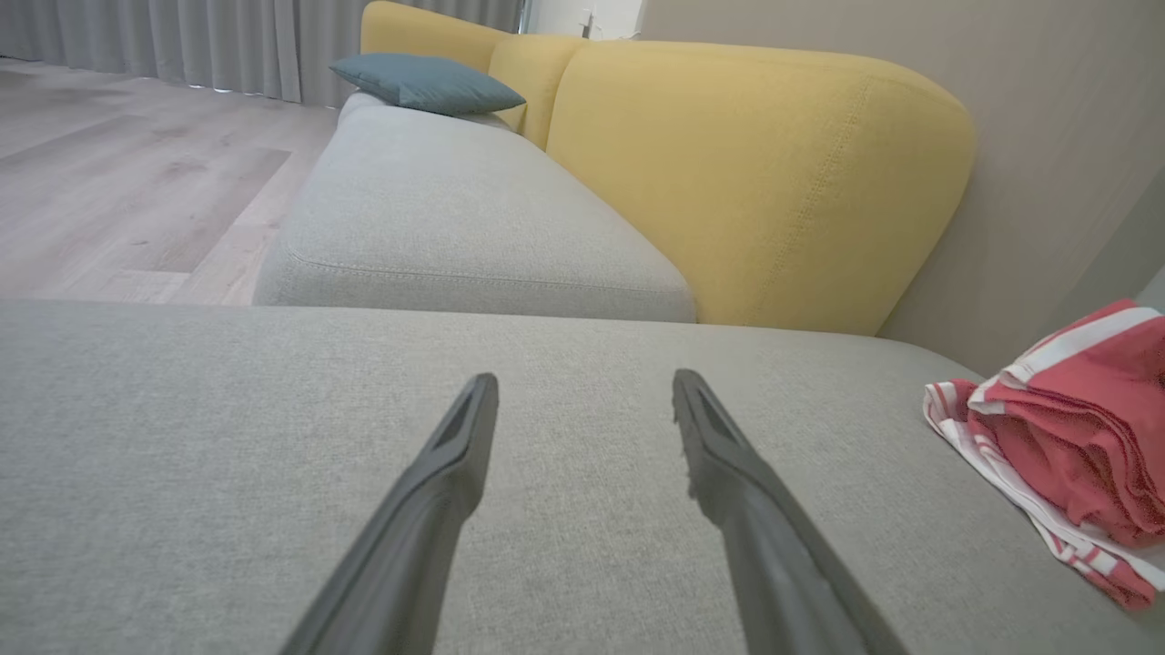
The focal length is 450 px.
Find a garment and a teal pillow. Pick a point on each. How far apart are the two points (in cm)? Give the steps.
Garment: pixel (1053, 428), depth ≈ 28.4 cm
Teal pillow: pixel (434, 85), depth ≈ 136.3 cm
Offset across the image ≈ 116.8 cm
Depth offset = 136.3 − 28.4 = 107.9 cm
Distance = √(offset across the image² + depth offset²) = √(116.8² + 107.9²) = 159.0 cm
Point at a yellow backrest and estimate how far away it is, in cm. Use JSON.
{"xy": [778, 157], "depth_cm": 57.8}
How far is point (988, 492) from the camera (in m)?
0.297
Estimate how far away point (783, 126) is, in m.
0.576
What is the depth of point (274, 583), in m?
0.151
